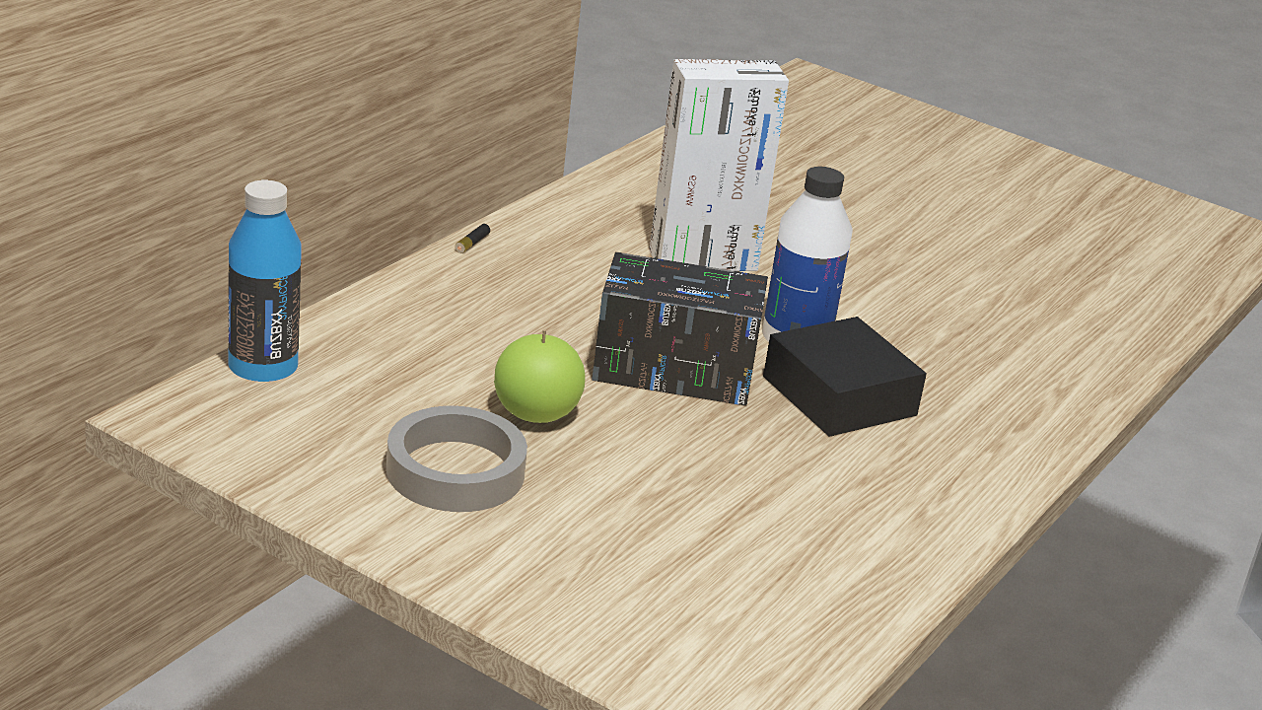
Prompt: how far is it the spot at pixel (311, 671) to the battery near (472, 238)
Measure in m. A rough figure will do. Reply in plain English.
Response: Roughly 0.7 metres in a straight line.

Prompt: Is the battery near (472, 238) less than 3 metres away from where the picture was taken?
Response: Yep.

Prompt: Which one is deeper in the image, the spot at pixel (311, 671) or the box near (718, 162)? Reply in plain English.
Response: The spot at pixel (311, 671) is more distant.

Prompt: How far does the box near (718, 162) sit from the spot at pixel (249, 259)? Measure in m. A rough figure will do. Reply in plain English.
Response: ~0.4 metres

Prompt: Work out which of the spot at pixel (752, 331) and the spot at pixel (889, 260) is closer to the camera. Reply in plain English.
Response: It's the spot at pixel (752, 331).

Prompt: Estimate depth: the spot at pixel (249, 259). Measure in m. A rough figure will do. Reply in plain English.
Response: The spot at pixel (249, 259) sits about 1.4 metres away.

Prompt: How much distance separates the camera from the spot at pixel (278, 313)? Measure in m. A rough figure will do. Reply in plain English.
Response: The camera is 1.4 metres from the spot at pixel (278, 313).

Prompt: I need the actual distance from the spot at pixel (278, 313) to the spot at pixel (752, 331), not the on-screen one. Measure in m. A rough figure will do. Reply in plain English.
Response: Straight line: 0.4 metres.

